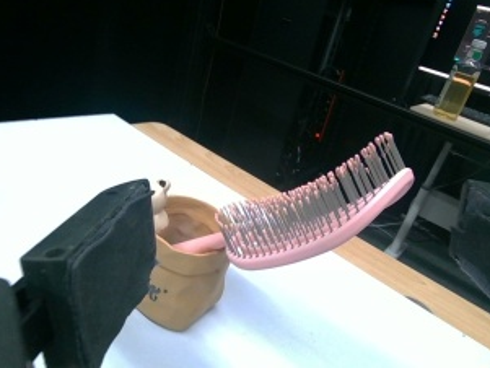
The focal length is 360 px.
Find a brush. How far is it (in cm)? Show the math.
Location: (284, 227)
Edges: (227, 251), (407, 168)
Size in the image = √((407 - 227)² + (251 - 168)²) = 198 px
True size ≈ 10.9 cm
Depth = focal length · true size / size in the image = 360 · 10.9 / 198 = 19.8 cm
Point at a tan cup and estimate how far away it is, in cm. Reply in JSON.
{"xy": [188, 274], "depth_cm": 24.2}
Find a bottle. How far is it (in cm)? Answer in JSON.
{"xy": [466, 69], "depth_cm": 109.0}
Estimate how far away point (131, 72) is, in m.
1.316
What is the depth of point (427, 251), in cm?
184.2
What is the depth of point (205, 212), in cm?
29.4
